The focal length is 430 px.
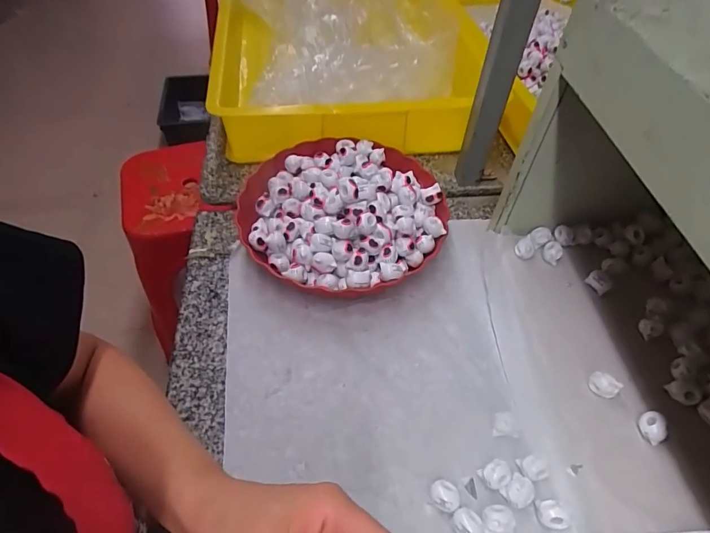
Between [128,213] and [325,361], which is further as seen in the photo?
[128,213]

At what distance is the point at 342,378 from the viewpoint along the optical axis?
428 millimetres

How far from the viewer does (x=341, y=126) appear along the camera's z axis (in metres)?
0.57

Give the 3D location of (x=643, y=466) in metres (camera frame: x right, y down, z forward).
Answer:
(0.254, 0.176, 0.376)

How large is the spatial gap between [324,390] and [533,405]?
20.2 cm

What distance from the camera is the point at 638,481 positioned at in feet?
1.21

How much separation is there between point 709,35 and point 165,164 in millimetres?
1063

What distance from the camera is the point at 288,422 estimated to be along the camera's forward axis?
1.324 feet

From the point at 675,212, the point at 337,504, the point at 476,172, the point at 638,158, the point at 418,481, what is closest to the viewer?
the point at 337,504

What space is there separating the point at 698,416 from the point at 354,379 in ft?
1.05

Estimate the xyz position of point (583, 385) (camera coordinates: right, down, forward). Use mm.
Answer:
(222, 116, 415)

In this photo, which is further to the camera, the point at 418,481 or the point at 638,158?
the point at 418,481

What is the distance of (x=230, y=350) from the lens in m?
0.45

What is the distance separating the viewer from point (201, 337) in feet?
1.50

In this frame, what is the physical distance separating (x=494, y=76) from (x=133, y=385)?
476mm

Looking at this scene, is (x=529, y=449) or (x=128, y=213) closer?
(x=529, y=449)

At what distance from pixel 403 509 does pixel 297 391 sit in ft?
0.46

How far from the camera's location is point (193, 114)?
2.15m

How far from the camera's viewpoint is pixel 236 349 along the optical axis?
0.45 metres

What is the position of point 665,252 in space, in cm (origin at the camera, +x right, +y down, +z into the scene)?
(36.4, -1.6, 50.0)

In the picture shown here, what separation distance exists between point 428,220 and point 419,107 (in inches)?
6.82

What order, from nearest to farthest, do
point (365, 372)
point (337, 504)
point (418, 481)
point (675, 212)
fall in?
1. point (337, 504)
2. point (675, 212)
3. point (418, 481)
4. point (365, 372)

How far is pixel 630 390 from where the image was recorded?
1.361ft
